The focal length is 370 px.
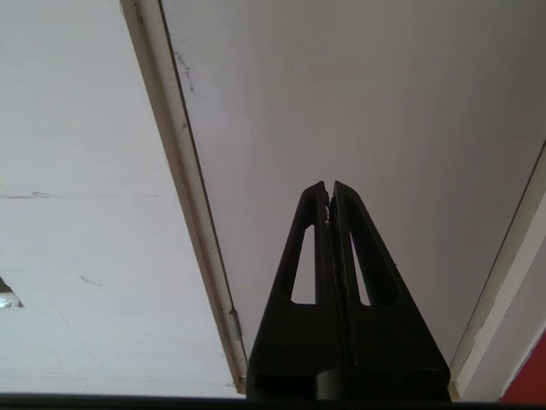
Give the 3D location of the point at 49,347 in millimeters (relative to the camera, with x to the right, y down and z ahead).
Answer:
(-550, 353, 949)

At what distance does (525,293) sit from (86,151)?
775mm

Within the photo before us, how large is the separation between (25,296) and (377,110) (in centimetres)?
80.4

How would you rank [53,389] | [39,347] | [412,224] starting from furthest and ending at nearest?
1. [53,389]
2. [39,347]
3. [412,224]

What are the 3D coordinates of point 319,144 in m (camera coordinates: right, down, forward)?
(0.069, -0.088, 0.547)

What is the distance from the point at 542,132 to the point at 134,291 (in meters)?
0.76

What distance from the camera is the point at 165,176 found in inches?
22.57

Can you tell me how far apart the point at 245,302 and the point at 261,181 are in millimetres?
320

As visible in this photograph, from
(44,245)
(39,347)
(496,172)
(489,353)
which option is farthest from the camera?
(39,347)

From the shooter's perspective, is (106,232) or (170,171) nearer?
(170,171)

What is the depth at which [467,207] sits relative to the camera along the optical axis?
58.9cm

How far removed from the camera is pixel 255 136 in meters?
0.55

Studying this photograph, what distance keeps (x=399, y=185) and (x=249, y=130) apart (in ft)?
0.81

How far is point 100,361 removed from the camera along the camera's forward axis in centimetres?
96.5

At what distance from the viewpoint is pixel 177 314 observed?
0.80 metres

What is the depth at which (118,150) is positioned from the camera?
21.76 inches

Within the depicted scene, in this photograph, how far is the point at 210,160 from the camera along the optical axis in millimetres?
583

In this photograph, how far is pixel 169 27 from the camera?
0.47 metres

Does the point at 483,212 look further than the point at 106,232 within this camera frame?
No

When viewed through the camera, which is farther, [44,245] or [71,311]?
[71,311]

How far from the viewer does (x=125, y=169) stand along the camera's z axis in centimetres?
57.4

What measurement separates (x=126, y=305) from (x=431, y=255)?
2.041 ft

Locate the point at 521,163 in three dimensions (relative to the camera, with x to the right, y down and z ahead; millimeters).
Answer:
(370, -62, 531)
